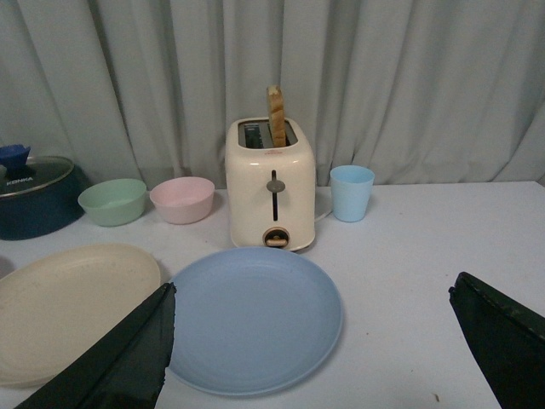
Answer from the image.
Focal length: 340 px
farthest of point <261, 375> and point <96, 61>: point <96, 61>
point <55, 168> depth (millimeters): 616
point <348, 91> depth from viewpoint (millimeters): 605
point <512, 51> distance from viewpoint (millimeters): 580
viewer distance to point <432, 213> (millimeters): 640
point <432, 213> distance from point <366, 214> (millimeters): 125
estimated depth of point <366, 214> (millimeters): 640
